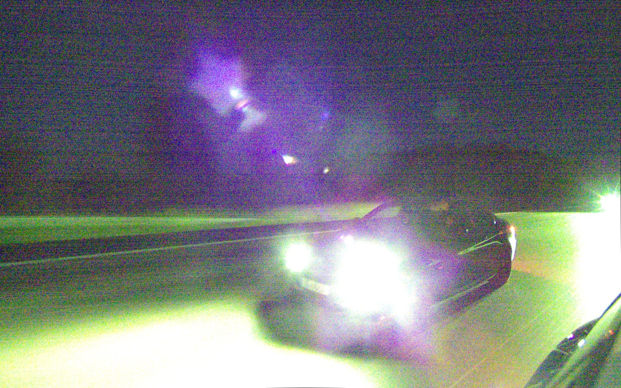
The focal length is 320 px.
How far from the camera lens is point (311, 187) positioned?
41.8 metres

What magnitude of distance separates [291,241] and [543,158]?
79560mm

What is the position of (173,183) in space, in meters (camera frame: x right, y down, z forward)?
(-10.91, -0.52, 26.44)

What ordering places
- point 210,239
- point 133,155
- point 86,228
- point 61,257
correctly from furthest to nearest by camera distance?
point 133,155, point 86,228, point 210,239, point 61,257

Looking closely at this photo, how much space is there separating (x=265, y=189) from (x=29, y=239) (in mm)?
26200

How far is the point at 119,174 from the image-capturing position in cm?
3898

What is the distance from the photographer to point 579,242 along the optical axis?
9.81 meters

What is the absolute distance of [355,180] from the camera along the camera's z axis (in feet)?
139

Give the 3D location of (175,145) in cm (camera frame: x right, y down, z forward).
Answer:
(-1122, -368, 2756)

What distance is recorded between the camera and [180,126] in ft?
88.8

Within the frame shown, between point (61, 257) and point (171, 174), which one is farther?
point (171, 174)

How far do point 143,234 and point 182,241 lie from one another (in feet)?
7.80

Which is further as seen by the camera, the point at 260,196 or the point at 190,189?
the point at 260,196

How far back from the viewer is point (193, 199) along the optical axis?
87.2 feet

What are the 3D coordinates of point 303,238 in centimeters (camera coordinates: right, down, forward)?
(-9, 147, 1012)

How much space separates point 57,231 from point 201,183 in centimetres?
1752

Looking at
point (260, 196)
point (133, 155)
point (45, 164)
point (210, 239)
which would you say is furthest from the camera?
point (260, 196)

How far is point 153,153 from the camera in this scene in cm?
2554

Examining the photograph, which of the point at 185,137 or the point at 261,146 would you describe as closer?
the point at 185,137

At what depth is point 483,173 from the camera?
68.6 m

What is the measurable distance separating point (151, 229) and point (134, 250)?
3.87 metres

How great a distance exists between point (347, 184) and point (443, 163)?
42.1 meters

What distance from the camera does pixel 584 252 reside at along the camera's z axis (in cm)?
817
